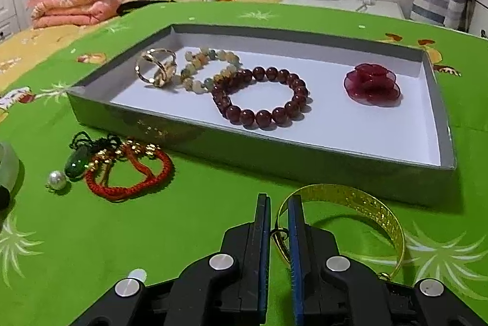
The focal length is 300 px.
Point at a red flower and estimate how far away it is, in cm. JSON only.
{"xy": [372, 81], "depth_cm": 23.2}
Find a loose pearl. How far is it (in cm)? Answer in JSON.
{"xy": [55, 182], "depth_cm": 16.2}
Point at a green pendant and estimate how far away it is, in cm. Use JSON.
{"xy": [76, 163], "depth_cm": 18.1}
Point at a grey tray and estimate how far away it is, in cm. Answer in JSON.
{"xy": [441, 121], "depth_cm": 18.0}
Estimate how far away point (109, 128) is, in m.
0.213
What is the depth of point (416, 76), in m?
0.277
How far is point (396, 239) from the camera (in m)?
0.139
